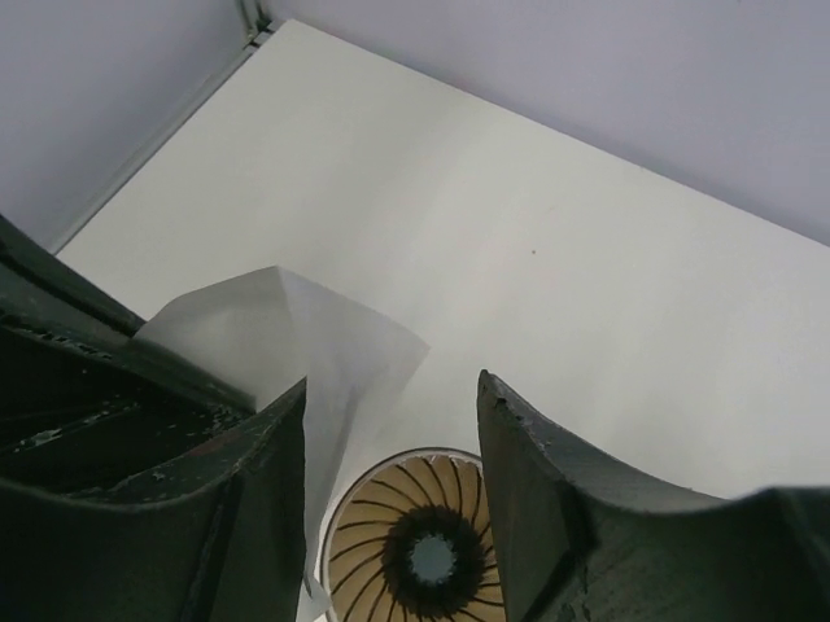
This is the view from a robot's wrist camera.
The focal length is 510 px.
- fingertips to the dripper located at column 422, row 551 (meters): 0.190
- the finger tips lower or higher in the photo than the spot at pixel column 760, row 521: higher
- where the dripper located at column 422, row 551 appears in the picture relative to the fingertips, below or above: below
